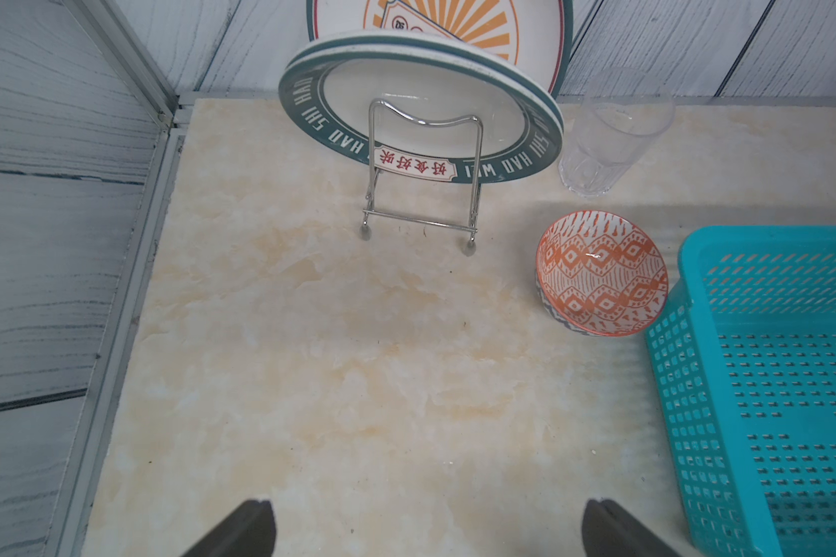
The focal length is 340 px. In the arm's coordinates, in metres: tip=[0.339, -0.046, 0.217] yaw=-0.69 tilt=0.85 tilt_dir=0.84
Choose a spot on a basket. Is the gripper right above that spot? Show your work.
Basket: pixel (707, 245)
Spot straight below the gripper: (407, 476)
Error right in the picture ≈ 0.219 m
Error up in the picture ≈ 0.150 m
Picture right, in the arm's axes = (cos(yaw), sin(yaw)) = (cos(-0.69), sin(-0.69)) = (0.771, -0.637)
Picture up, in the arm's axes = (-sin(yaw), cos(yaw)) = (0.637, 0.771)
Move = error right * picture right + error up * picture up = 0.219 * (0.771, -0.637) + 0.150 * (0.637, 0.771) = (0.264, -0.024) m
New position = tip + move = (0.339, -0.046) + (0.264, -0.024) = (0.603, -0.070) m
Length of the move = sqrt(0.264^2 + (-0.024)^2) = 0.265 m
Lined up (within 0.02 m)? 0.265 >= 0.02, so no
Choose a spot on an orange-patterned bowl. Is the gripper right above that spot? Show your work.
Orange-patterned bowl: pixel (600, 270)
Spot straight below the gripper: (407, 476)
Error right in the picture ≈ 0.192 m
Error up in the picture ≈ 0.176 m
Picture right, in the arm's axes = (cos(yaw), sin(yaw)) = (cos(-0.69), sin(-0.69)) = (0.771, -0.637)
Picture up, in the arm's axes = (-sin(yaw), cos(yaw)) = (0.637, 0.771)
Move = error right * picture right + error up * picture up = 0.192 * (0.771, -0.637) + 0.176 * (0.637, 0.771) = (0.260, 0.013) m
New position = tip + move = (0.339, -0.046) + (0.260, 0.013) = (0.599, -0.033) m
Length of the move = sqrt(0.260^2 + 0.013^2) = 0.260 m
Lined up (within 0.02 m)? 0.260 >= 0.02, so no
